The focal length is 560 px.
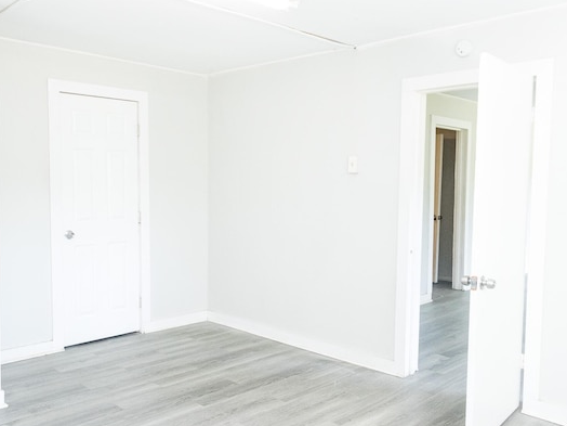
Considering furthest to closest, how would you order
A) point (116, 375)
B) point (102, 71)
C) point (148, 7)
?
point (102, 71) > point (116, 375) > point (148, 7)

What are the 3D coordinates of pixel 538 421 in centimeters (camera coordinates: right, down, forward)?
(142, 116, 312)

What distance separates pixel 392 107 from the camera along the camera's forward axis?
3.81m

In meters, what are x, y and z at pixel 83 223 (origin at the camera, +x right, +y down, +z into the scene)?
(-1.60, 0.09, 4.42)

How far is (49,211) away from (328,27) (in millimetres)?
2456

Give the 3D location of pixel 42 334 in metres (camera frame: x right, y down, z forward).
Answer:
(-1.83, 0.92, 4.18)

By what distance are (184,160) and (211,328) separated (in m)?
1.54

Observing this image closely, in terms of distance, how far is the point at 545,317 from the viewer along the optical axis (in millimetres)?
3138

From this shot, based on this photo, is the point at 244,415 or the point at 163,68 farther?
the point at 163,68

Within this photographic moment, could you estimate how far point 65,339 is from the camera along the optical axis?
4326 millimetres

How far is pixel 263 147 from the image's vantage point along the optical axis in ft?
15.5

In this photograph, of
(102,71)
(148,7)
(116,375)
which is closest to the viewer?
(148,7)

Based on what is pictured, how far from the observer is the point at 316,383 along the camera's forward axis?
3.68 meters

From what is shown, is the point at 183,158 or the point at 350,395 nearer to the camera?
the point at 350,395

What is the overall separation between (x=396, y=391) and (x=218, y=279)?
2.19 m

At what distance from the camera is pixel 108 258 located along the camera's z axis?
4.60 m

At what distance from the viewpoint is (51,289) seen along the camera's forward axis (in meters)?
4.22

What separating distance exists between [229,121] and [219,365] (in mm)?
2168

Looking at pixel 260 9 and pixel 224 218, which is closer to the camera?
pixel 260 9

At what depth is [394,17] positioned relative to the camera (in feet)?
10.8

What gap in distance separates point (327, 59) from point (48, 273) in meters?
2.67

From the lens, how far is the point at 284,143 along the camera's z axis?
4.55 m

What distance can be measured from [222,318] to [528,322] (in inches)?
110
